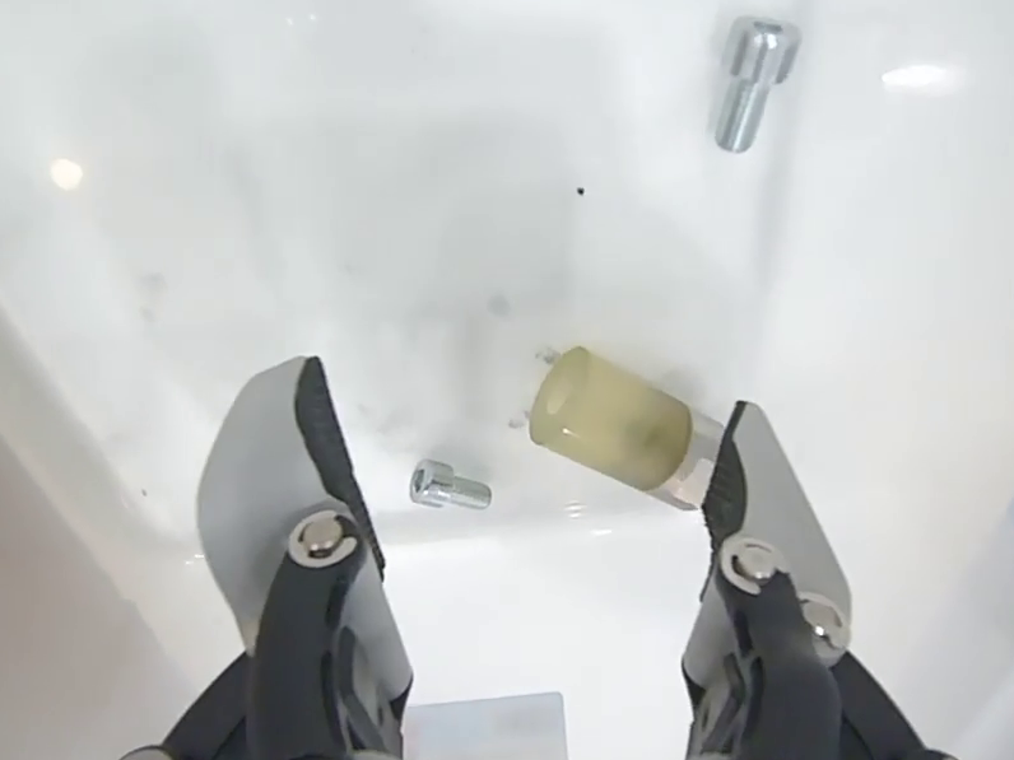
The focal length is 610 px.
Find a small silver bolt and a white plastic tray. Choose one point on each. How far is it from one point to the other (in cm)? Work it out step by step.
Small silver bolt: pixel (449, 485), depth ~ 16.8 cm
White plastic tray: pixel (125, 47), depth ~ 10.7 cm
Offset in the image plane ~ 10.0 cm
Depth offset = 16.8 - 10.7 = 6.1 cm
Straight-line distance = sqrt(offset in the image plane**2 + depth offset**2) = sqrt(10.0**2 + 6.1**2) = 11.7 cm
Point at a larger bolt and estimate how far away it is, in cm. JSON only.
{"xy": [752, 82], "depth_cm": 11.2}
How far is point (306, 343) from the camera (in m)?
0.145
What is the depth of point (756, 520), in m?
0.102
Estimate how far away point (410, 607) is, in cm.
20.8
